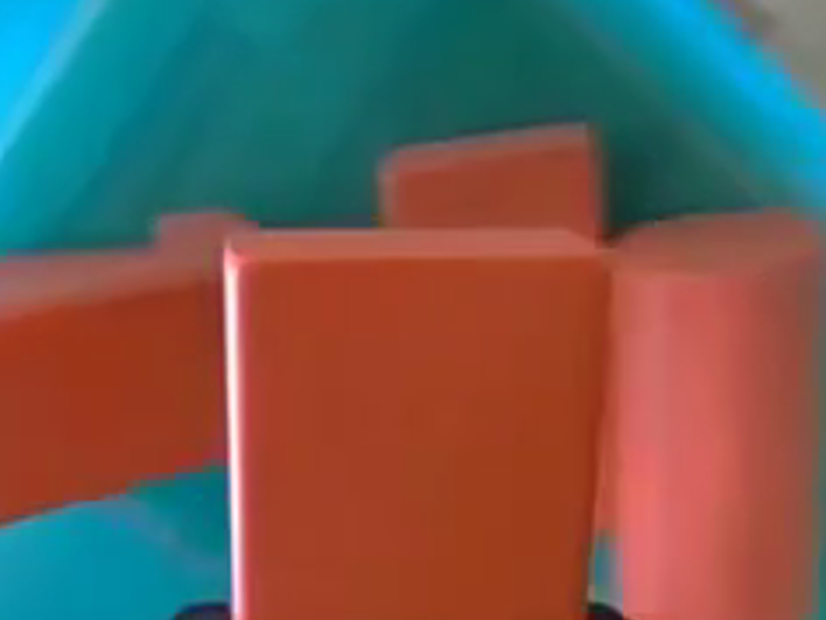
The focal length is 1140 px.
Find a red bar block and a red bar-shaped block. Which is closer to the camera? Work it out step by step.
Red bar block: at (719, 278), depth ~ 15.2 cm
Red bar-shaped block: at (414, 348), depth ~ 8.7 cm
Comparison: 8.7 < 15.2
Closer: red bar-shaped block
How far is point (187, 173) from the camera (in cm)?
18.0
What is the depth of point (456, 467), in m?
0.09
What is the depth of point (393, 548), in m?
0.09
